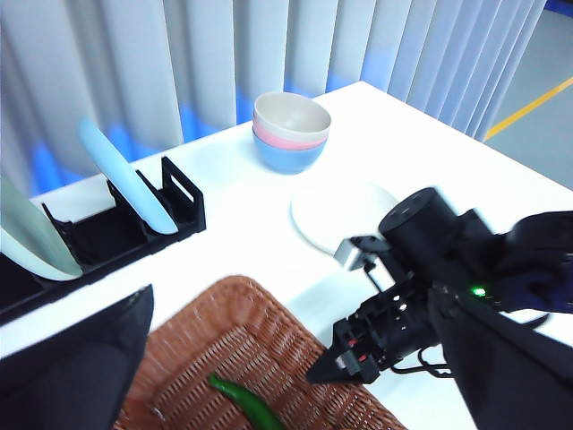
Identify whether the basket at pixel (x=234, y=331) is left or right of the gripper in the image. Left.
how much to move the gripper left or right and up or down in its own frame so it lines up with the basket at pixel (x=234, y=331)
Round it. Left 7 centimeters / down 25 centimeters.
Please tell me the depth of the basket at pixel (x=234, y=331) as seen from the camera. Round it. 51 centimeters.
